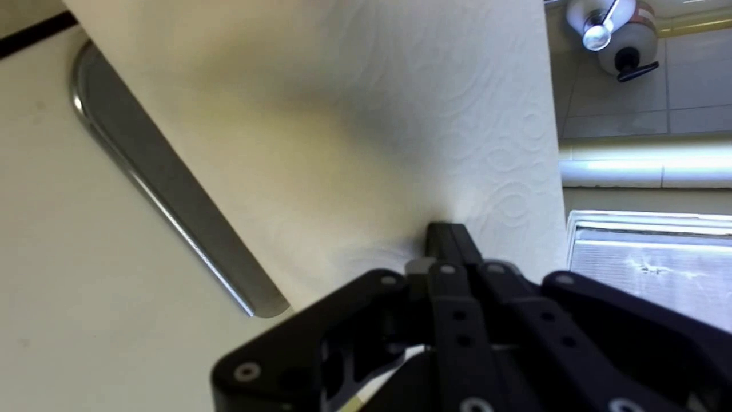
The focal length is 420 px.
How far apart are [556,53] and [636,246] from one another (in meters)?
0.290

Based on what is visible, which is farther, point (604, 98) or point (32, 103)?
point (604, 98)

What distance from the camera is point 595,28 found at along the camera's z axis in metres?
0.472

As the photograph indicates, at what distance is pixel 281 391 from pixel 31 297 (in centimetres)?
13.8

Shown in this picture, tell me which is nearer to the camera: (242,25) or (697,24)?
(242,25)

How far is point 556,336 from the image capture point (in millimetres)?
90

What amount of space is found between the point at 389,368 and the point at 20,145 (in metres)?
0.160

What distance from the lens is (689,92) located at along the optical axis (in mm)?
493

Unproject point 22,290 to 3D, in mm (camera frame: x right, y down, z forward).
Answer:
(-133, 32, 162)

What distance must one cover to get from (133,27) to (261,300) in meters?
0.172

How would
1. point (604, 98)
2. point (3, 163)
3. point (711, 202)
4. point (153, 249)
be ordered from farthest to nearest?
point (604, 98), point (711, 202), point (153, 249), point (3, 163)

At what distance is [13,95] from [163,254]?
0.089m

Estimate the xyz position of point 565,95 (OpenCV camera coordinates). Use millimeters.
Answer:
(264, -151, 565)

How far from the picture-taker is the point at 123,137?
18.8 centimetres

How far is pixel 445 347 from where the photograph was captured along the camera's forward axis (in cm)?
8.6

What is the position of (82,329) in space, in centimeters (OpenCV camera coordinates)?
(-12.3, 5.2, 18.0)

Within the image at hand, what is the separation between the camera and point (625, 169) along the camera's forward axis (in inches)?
19.10

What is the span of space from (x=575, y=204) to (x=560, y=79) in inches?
7.53

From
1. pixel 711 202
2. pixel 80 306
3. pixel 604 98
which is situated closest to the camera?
pixel 80 306

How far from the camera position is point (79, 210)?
17.7cm

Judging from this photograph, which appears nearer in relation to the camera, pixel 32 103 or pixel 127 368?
pixel 32 103

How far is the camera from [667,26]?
0.601 meters

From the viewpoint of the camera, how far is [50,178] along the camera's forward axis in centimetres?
16.8
